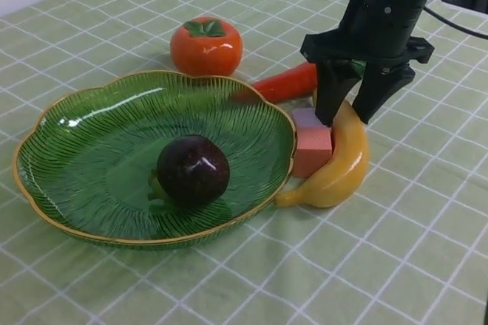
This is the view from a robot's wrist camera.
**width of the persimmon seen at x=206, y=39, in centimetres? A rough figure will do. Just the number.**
7

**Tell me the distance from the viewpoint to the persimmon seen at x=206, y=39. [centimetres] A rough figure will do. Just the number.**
67

